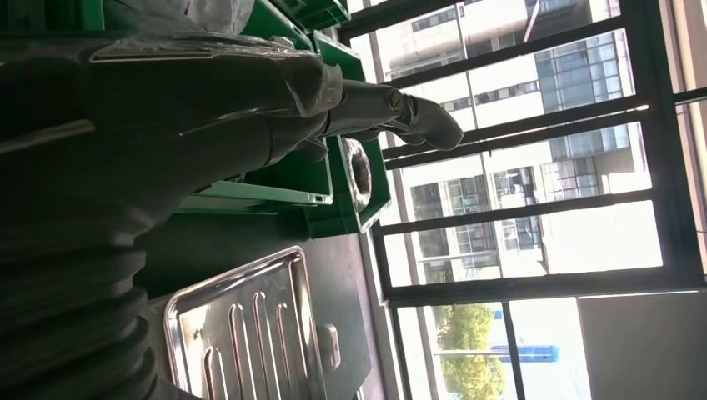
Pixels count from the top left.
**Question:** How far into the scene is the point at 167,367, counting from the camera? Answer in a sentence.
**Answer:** The z-distance from the camera to the point at 167,367 is 284 millimeters.

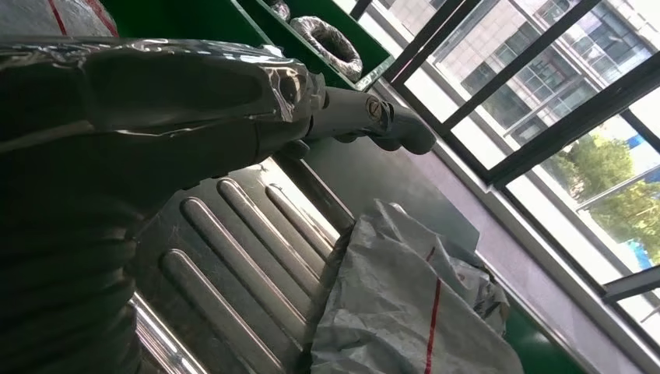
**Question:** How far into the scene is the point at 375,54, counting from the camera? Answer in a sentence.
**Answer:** The z-distance from the camera to the point at 375,54 is 736 millimeters.

